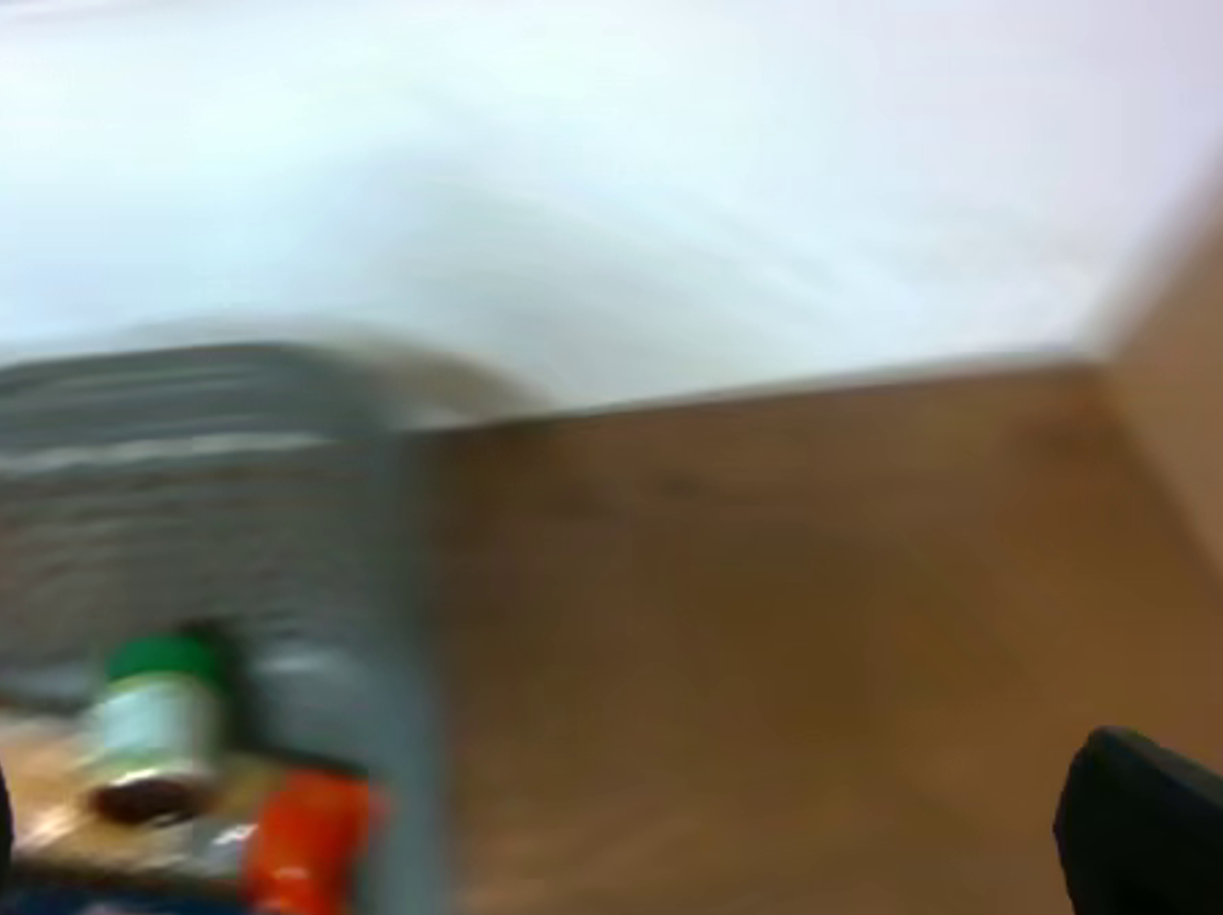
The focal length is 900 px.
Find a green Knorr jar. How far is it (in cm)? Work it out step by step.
Pixel: (155, 718)
Edges: (158, 636), (158, 822)
Size in the image = 822 - 636 = 186 px
Real size ≈ 10.7 cm
Distance from the camera = focal length * real size / size in the image = 900 * 10.7 / 186 = 51.8 cm
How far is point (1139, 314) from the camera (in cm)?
70.1
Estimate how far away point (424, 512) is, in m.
0.677
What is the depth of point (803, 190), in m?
0.571
